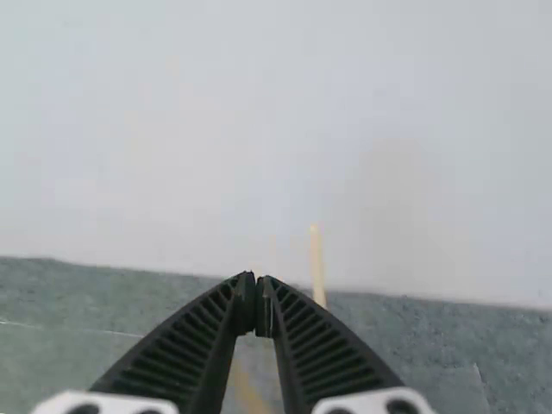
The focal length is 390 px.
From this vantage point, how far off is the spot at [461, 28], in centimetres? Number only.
31.9
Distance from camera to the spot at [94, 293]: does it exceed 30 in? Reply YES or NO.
NO
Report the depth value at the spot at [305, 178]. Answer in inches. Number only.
16.2
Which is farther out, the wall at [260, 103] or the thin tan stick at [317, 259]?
thin tan stick
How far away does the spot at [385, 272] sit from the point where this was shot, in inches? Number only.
19.0
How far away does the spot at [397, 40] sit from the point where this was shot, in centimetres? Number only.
32.7
